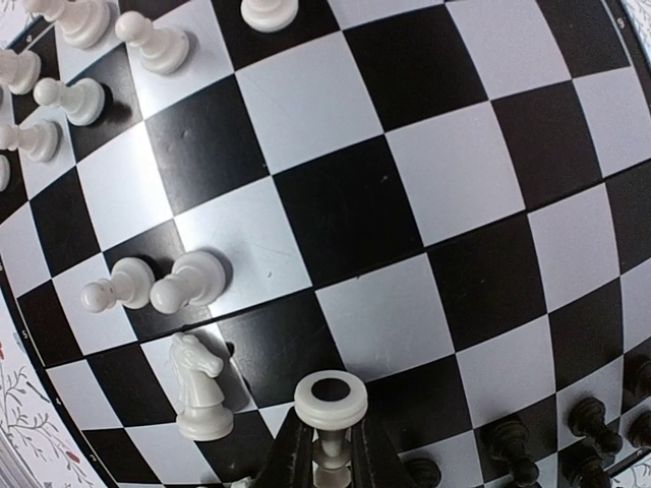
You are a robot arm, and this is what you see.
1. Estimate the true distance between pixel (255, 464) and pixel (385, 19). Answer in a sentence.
It comes to 14.8 cm.
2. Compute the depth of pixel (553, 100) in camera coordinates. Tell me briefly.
8.0 cm from the camera.
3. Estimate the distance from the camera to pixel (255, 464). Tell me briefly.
Looks like 10.4 cm.
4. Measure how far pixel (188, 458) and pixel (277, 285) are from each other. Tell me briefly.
~8.1 cm
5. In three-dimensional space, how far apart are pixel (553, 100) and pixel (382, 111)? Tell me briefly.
~5.2 cm
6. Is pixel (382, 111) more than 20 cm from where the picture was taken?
no
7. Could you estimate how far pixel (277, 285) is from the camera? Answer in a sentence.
Its depth is about 9.4 cm.
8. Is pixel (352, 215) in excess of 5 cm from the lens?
yes
